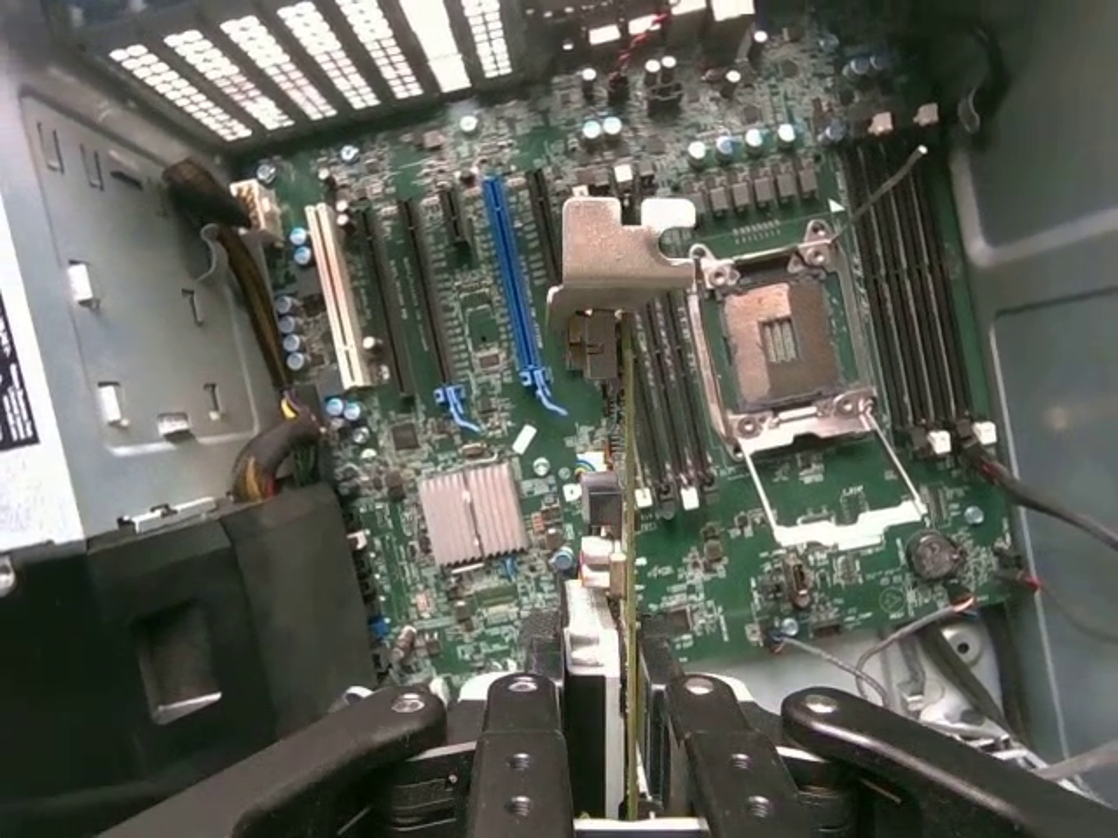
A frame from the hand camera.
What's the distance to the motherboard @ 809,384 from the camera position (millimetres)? 321 mm
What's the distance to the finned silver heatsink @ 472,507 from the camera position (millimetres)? 326 mm
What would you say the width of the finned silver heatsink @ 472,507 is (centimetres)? 4 cm
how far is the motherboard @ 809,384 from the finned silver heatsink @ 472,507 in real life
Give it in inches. 7 in
